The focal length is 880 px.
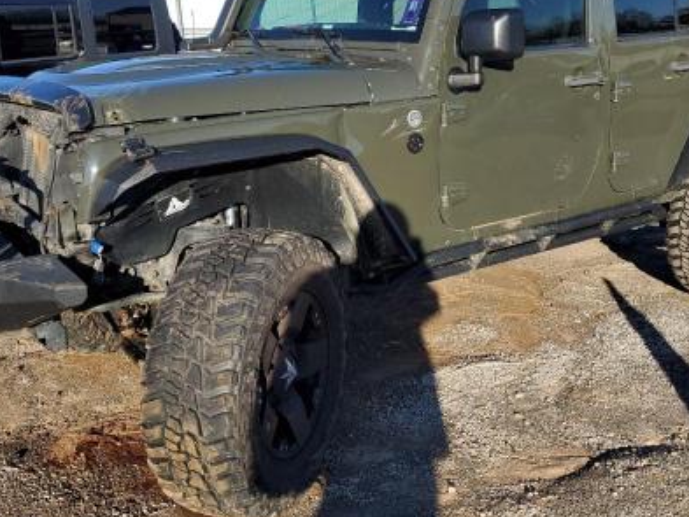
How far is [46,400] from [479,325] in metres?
2.22

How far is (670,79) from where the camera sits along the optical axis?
443 cm

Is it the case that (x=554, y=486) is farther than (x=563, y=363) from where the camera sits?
No

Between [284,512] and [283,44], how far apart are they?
6.93 feet

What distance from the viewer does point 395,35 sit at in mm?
3641

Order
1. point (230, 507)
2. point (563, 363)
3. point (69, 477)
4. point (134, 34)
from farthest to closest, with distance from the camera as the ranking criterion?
1. point (134, 34)
2. point (563, 363)
3. point (69, 477)
4. point (230, 507)

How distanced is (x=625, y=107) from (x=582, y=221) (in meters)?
0.60

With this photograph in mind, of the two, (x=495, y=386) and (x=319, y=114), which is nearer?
(x=319, y=114)

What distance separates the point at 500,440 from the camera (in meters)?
3.56

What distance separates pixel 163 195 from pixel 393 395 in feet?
5.02

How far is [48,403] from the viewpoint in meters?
4.11

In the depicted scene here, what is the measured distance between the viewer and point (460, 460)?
344 centimetres

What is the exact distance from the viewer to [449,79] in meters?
3.55

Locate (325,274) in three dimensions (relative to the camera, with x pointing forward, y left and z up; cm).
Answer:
(316, 7, -5)

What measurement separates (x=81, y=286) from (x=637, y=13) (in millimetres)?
3071

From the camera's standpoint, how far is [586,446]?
350 centimetres

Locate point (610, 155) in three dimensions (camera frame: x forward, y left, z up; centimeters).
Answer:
(428, -132, 51)

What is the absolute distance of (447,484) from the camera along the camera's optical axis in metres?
3.27

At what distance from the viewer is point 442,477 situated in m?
3.31

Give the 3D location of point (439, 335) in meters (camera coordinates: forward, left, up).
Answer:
(4.72, -0.51, -0.41)

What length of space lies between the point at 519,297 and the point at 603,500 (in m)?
2.24

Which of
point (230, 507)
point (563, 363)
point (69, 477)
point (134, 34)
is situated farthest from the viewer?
point (134, 34)

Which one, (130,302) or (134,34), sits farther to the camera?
(134,34)
